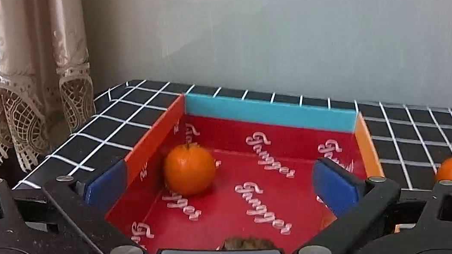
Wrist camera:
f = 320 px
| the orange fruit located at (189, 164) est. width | 4.1 centimetres |
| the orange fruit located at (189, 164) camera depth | 23.9 centimetres |
